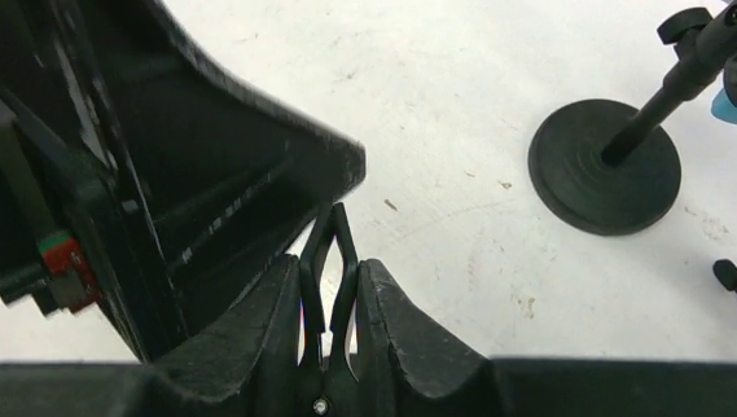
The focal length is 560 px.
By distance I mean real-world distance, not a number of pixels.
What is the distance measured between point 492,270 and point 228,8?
13.16 inches

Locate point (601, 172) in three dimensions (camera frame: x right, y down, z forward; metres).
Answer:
(0.178, -0.027, 0.438)

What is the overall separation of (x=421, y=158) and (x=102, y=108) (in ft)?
1.261

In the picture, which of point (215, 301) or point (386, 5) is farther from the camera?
point (386, 5)

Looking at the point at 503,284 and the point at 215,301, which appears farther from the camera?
the point at 503,284

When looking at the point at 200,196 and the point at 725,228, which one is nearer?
the point at 200,196

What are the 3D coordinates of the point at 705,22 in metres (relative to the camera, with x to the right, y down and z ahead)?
(0.194, -0.107, 0.331)

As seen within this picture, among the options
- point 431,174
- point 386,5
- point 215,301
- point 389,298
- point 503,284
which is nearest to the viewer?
point 389,298

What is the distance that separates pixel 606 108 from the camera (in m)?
0.459

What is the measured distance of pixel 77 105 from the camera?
8.9cm

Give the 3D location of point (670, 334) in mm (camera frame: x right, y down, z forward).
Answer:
(215, 90, 410)

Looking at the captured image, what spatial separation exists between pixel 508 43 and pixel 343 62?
0.147 metres

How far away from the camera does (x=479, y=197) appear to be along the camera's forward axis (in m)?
0.448

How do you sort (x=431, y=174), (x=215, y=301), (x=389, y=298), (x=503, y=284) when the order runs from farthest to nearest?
(x=431, y=174) > (x=503, y=284) > (x=215, y=301) > (x=389, y=298)

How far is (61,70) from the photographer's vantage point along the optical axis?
0.086 metres

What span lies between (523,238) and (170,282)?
1.186 ft

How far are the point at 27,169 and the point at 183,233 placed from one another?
35mm

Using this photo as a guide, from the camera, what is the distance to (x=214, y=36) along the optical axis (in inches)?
19.82

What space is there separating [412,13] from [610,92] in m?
0.186

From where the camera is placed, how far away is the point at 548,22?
0.512 metres

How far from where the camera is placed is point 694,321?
16.32 inches

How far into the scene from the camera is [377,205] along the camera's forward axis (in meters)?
0.444

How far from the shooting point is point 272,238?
146mm
